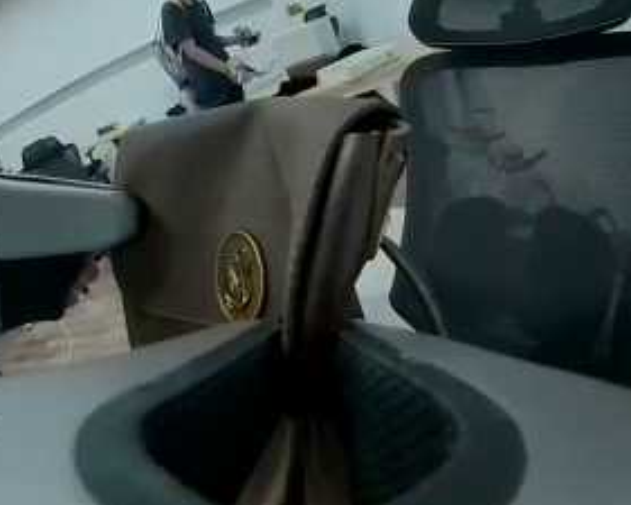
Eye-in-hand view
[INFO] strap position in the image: [328, 241]
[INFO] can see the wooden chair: No
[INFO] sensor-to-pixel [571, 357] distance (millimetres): 481
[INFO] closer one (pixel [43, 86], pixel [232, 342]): pixel [232, 342]
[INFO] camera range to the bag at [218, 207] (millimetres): 132
